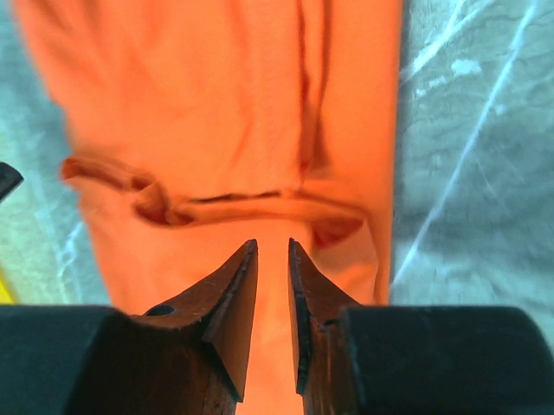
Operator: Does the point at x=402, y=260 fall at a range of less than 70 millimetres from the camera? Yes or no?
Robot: no
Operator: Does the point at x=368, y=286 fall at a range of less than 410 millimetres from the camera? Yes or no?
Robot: yes
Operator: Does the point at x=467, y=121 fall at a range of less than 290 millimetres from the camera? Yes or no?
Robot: yes
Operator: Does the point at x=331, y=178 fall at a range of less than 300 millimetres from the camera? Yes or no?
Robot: yes
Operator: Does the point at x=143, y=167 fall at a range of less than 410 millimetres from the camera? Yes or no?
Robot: yes
